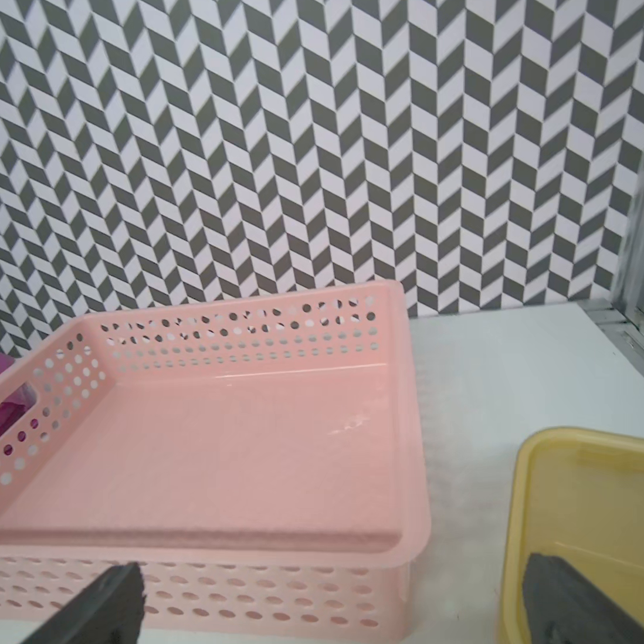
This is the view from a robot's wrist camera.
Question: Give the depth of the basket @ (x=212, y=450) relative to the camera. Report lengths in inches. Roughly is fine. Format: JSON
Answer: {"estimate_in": 13}

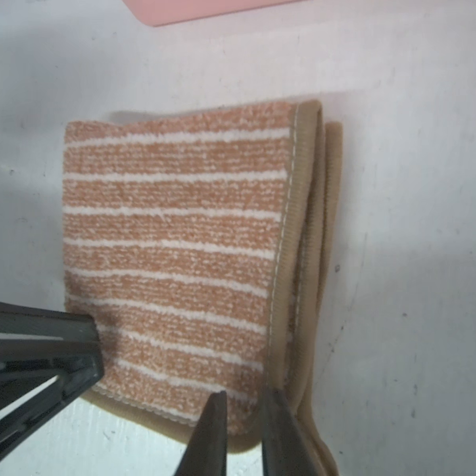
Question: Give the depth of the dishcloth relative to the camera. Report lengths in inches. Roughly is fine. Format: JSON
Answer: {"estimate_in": 4}

